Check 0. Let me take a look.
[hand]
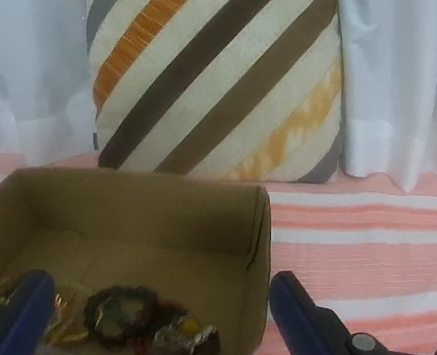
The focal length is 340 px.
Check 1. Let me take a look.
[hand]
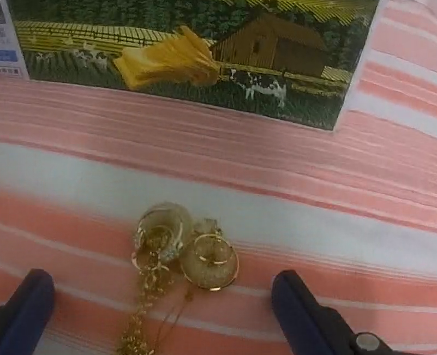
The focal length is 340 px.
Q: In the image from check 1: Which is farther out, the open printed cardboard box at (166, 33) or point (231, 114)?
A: point (231, 114)
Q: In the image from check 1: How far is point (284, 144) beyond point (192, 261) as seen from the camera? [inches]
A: 1.9 in
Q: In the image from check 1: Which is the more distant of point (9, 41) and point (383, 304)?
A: point (9, 41)
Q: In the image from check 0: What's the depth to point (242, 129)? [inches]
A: 17.7 in
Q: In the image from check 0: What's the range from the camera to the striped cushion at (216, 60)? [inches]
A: 16.6 in
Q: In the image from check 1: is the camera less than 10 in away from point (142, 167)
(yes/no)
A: yes
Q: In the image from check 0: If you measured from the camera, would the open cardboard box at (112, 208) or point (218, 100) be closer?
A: the open cardboard box at (112, 208)
